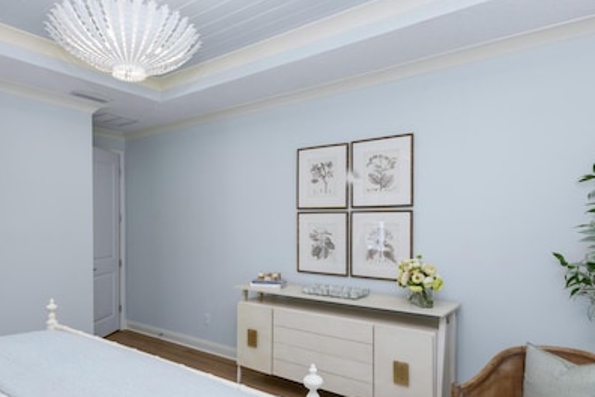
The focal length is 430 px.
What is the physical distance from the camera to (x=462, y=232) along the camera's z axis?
9.70 feet

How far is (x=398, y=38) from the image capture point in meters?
2.72

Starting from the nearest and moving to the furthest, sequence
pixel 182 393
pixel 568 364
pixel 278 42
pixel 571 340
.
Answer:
pixel 182 393 → pixel 568 364 → pixel 571 340 → pixel 278 42

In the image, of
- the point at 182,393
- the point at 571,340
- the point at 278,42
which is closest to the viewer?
the point at 182,393

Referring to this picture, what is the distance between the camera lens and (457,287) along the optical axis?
2956 millimetres

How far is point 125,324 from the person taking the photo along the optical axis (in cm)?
511

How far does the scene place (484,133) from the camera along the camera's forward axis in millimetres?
2919

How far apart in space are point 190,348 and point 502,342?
306cm

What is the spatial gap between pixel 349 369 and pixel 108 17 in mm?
2486

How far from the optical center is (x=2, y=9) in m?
2.62

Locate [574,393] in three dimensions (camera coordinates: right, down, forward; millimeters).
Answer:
(1233, 876, 1936)

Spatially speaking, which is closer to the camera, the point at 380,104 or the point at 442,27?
the point at 442,27

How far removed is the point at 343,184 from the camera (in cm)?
349

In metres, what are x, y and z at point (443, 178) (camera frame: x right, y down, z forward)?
(1.01, -0.13, 3.05)

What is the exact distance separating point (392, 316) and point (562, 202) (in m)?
1.25

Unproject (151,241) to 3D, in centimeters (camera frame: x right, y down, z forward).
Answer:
(-174, 52, 492)

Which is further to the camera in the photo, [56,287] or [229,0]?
[56,287]

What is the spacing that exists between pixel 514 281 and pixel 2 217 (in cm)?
381

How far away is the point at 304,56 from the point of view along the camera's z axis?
2998 mm

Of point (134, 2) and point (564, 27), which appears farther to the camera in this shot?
point (564, 27)

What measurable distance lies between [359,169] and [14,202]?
2834mm

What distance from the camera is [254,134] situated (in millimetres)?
4060

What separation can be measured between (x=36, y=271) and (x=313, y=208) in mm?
2436
